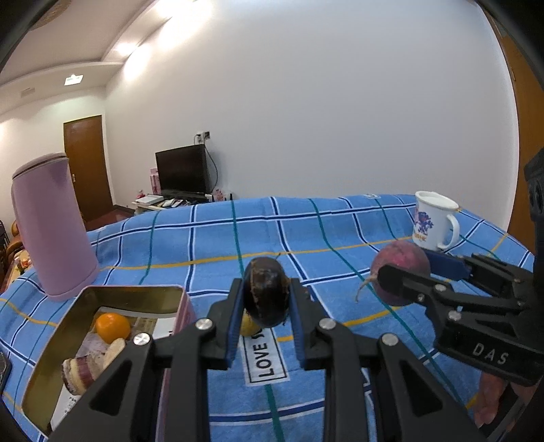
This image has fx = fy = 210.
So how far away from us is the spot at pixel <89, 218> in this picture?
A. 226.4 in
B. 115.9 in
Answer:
B
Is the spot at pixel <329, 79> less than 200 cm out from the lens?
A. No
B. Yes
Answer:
B
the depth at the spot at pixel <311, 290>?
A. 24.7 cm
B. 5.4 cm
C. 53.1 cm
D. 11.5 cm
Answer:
A
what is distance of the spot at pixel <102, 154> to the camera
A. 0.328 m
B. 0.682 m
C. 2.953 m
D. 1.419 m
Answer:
C
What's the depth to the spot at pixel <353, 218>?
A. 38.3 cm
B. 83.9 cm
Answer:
A
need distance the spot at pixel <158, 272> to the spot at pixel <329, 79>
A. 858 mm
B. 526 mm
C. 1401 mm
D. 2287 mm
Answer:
C
